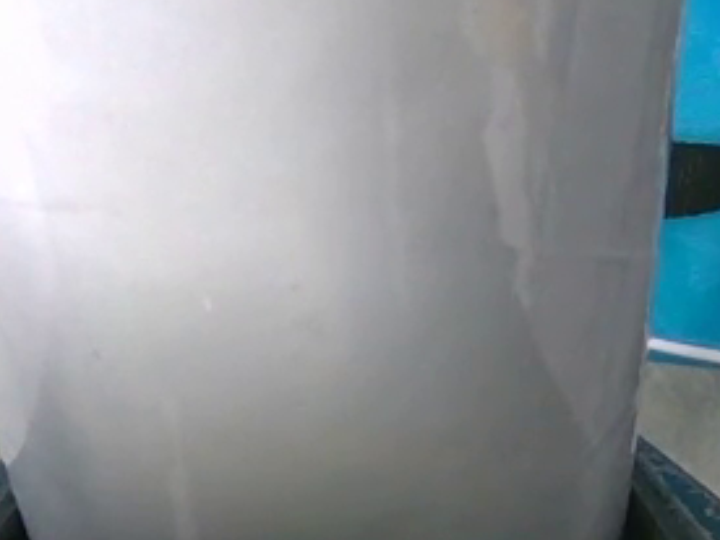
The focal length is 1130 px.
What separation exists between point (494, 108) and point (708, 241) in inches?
8.64

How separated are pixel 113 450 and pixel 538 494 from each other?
3.2 cm

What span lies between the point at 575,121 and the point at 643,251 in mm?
17

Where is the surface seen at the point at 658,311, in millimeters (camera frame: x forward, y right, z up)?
(275, 74, -10)

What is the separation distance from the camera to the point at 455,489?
0.081 metres

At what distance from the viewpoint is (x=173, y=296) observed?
7.1 centimetres

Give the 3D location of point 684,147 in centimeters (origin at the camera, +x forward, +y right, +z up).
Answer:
(27.4, 8.0, 3.0)

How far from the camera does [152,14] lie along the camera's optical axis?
6.2cm

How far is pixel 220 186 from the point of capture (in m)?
0.067

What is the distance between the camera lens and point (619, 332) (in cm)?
8.5

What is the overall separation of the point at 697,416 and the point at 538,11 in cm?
24.2

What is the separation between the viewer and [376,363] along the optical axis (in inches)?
2.90

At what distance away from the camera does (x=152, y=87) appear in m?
0.065

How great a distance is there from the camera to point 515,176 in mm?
70

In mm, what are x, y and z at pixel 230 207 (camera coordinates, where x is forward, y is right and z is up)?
(68, -8, 4)

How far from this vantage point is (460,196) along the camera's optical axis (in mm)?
69

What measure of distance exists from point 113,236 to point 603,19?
3.3 centimetres

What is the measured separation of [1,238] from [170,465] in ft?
0.063
